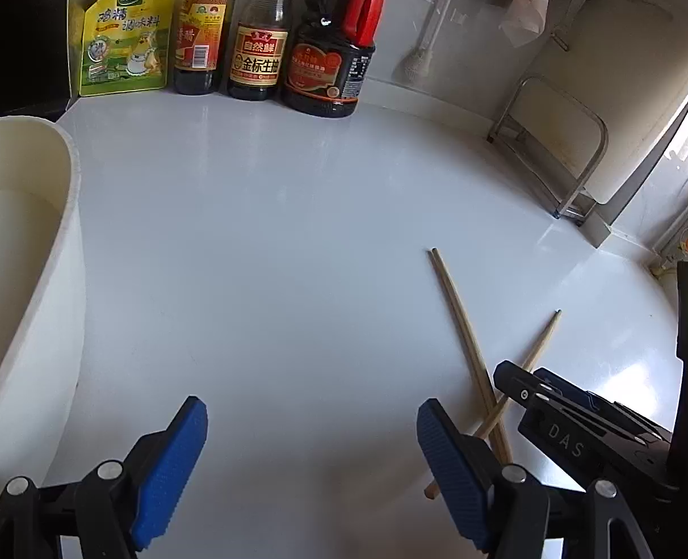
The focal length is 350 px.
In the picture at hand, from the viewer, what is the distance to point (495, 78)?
48.5 centimetres

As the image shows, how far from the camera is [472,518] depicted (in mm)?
65

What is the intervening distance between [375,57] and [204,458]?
0.530 m

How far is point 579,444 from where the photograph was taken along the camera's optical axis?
101 mm

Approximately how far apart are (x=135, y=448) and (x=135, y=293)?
0.406 feet

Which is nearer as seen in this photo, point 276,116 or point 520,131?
point 276,116

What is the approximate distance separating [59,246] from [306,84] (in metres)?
0.364

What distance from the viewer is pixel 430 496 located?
147mm

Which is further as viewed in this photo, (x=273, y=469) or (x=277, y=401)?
(x=277, y=401)

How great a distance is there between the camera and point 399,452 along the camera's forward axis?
16.1 centimetres

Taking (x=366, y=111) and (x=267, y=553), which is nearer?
(x=267, y=553)

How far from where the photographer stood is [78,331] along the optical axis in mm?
117

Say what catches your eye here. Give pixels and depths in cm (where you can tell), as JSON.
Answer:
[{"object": "yellow-green pouch", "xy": [126, 34]}, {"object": "white container", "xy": [72, 250], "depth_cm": 9.9}, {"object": "metal rack", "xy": [563, 159], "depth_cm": 42.7}]

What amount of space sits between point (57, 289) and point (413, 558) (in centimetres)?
18.8

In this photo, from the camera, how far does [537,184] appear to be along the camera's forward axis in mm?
475

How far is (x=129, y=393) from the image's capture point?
13.7cm

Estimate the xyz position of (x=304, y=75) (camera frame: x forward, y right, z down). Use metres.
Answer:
(0.362, -0.041, -0.245)

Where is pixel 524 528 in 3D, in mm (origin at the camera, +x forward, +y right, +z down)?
(50, 39, 49)
